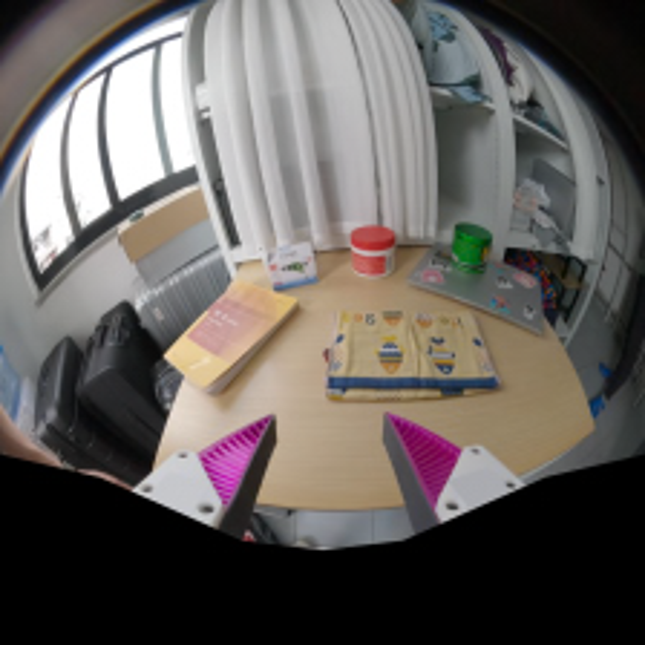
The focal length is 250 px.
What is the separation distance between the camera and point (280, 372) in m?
0.373

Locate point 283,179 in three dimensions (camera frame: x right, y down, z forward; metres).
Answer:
(-0.086, -0.310, 0.485)

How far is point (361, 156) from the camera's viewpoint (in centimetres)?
44.8

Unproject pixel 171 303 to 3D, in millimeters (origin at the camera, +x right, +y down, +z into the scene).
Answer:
(-512, -61, 740)

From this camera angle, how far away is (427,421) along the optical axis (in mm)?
282

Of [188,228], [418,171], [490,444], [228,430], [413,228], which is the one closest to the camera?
[490,444]

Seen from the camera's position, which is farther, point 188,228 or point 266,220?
point 188,228

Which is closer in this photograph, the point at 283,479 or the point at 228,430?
the point at 283,479

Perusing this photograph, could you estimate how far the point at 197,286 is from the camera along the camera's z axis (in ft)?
2.597

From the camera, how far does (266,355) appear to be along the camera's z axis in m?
0.402

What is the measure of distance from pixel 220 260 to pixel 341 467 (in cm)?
78.1

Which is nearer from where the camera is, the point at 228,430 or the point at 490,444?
the point at 490,444

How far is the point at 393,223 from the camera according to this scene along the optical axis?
514 mm

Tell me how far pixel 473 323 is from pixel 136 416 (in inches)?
38.26

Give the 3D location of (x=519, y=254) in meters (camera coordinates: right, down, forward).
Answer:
(0.845, -0.287, 0.800)

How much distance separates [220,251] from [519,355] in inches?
35.51

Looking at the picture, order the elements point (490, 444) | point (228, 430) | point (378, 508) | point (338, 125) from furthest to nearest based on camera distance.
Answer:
point (338, 125)
point (228, 430)
point (490, 444)
point (378, 508)

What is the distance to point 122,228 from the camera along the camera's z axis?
575 millimetres

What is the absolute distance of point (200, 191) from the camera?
0.680 metres

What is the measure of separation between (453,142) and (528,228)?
15.40 inches

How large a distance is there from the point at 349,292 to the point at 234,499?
0.456 meters

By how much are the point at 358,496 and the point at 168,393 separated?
2.268 ft

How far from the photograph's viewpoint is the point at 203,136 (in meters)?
0.432
